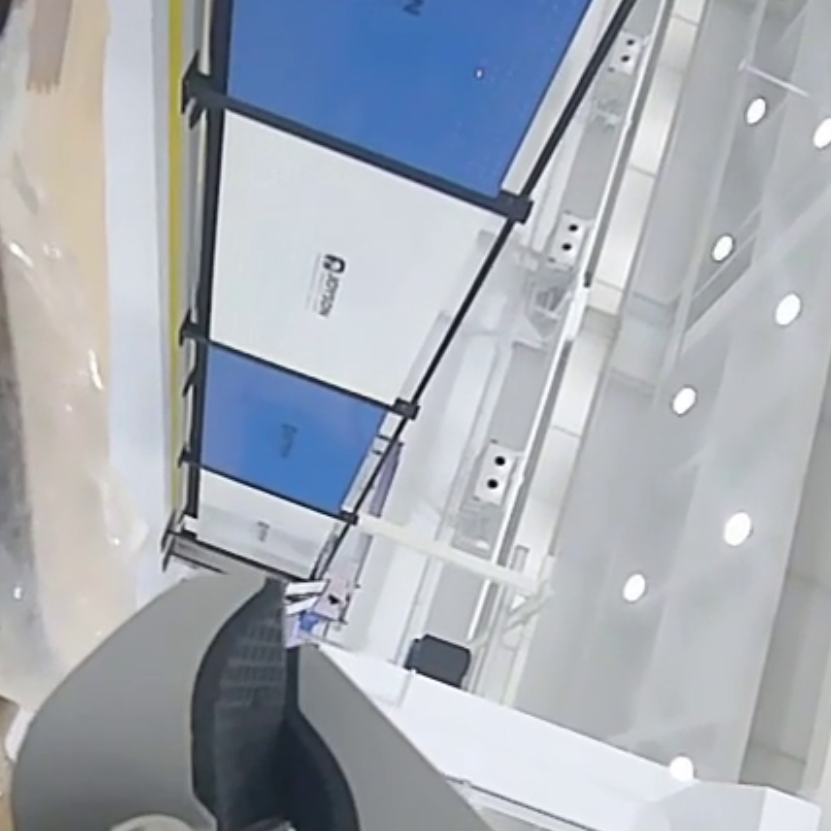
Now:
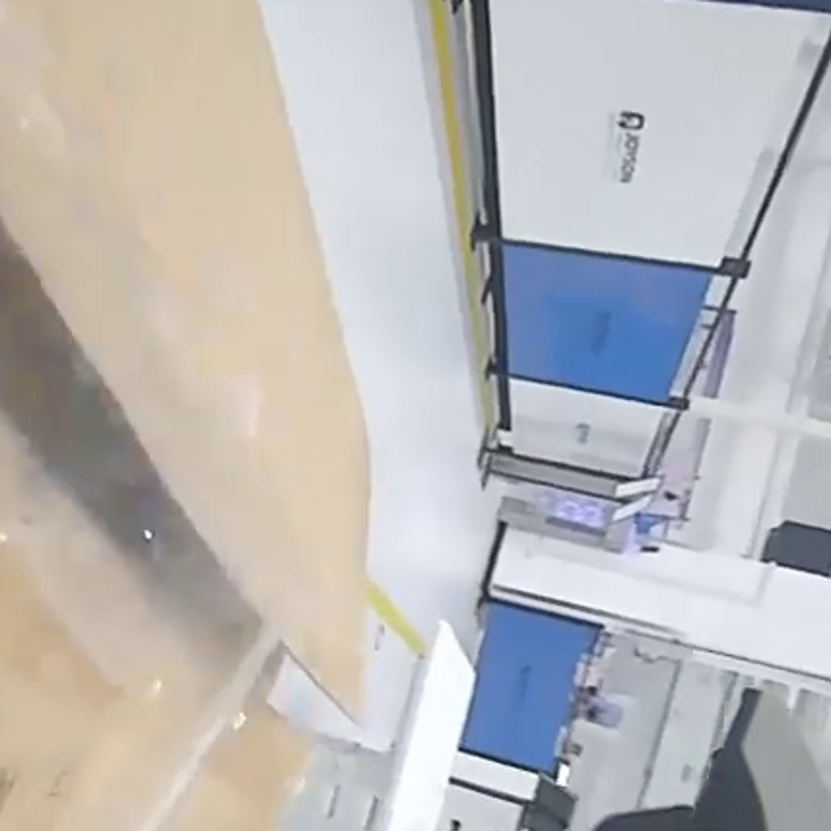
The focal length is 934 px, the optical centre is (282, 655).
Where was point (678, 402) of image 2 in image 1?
[348, 517]
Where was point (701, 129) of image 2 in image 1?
[389, 285]
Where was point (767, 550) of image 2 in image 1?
[410, 658]
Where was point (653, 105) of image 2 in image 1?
[354, 255]
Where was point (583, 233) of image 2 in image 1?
[281, 351]
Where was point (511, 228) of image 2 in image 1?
[217, 332]
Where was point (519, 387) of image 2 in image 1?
[208, 478]
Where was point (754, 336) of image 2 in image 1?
[415, 469]
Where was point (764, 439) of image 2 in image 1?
[414, 560]
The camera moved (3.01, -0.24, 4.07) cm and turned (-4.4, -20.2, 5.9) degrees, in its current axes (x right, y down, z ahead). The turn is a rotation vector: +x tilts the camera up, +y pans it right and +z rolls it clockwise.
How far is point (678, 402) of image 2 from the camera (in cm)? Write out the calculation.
Same point in image 1: (348, 517)
Lens distortion: small
Without the rotation = (348, 517) rotated by (4.4, 20.2, -5.9) degrees = (685, 401)
Disparity in x = 685 - 678 = 7 px, too small to triangulate
Estimated depth ≈ 507.8 cm
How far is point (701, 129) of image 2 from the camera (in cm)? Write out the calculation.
Same point in image 1: (389, 285)
Lens distortion: too large to triangulate
Estimated depth ≈ 300.6 cm
